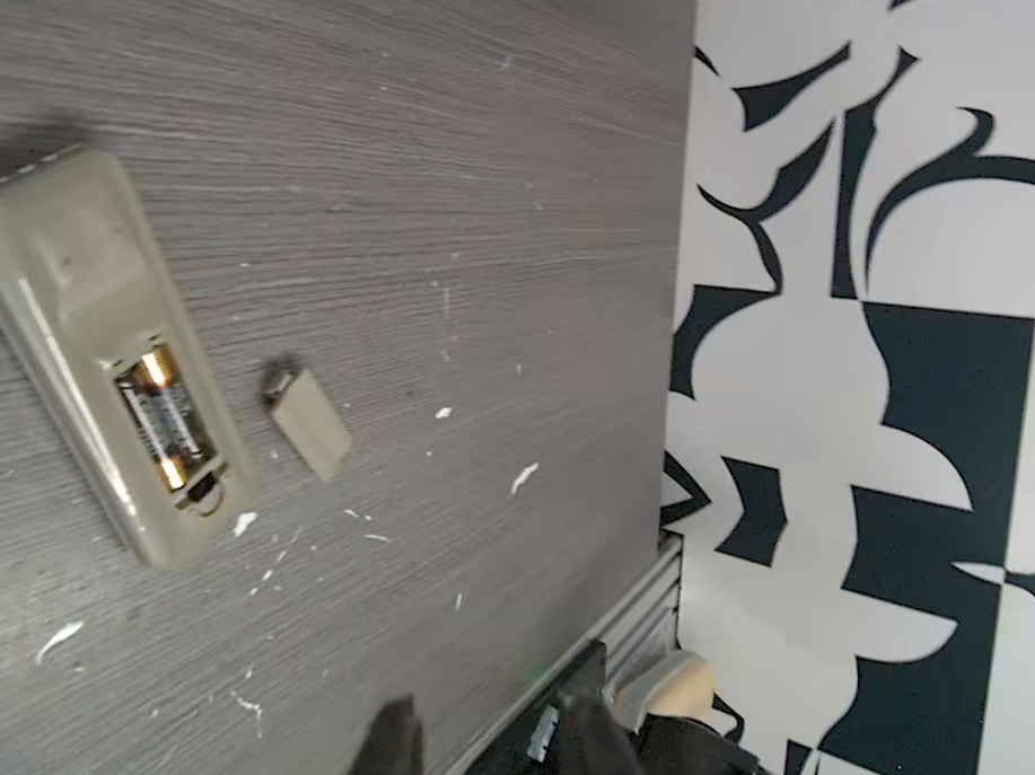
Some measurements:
Work out how long the slim beige-grey remote control at pixel [105, 360] is.
1) 13.0 centimeters 2) 1.3 centimeters 3) 2.8 centimeters 4) 6.0 centimeters
Answer: 1
